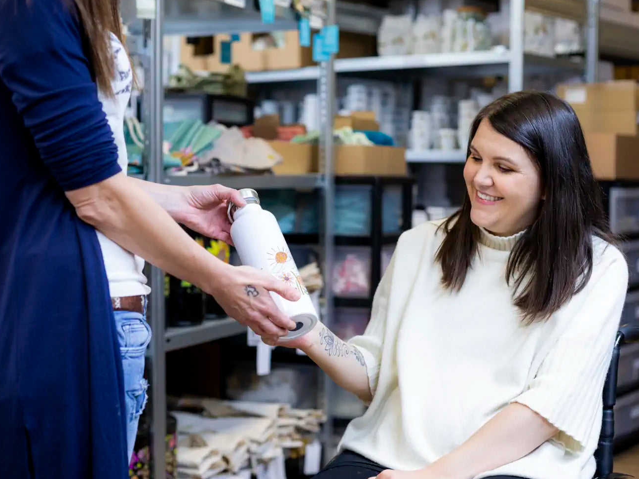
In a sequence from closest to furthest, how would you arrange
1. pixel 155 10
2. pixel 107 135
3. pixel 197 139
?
pixel 107 135
pixel 155 10
pixel 197 139

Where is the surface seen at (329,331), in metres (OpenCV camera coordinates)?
(0.02, 0.18, 1.75)

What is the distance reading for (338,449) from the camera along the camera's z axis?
184 centimetres

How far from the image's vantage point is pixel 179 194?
5.15ft

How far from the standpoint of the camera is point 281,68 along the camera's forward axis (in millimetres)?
3849

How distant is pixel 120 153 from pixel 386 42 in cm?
315

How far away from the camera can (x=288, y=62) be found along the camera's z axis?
3.82m

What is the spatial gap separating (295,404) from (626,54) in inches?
109

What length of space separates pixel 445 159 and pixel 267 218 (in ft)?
9.03

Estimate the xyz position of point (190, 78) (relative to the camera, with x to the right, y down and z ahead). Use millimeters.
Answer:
(-494, -617, 3472)

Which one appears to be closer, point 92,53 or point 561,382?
point 92,53

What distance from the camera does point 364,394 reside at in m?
1.86

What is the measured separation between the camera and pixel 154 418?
97.7 inches

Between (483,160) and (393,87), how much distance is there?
9.27ft

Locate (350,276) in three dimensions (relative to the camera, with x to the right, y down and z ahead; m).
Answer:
(0.12, 0.14, 3.54)

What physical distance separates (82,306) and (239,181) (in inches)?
66.1

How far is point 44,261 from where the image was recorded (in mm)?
1167

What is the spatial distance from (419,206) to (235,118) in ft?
4.20

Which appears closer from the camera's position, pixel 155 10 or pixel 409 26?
pixel 155 10

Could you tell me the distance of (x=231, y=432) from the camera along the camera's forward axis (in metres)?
2.99

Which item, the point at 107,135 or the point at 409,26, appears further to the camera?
the point at 409,26

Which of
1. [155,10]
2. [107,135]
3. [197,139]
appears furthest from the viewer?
[197,139]

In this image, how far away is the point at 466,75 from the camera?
448 centimetres
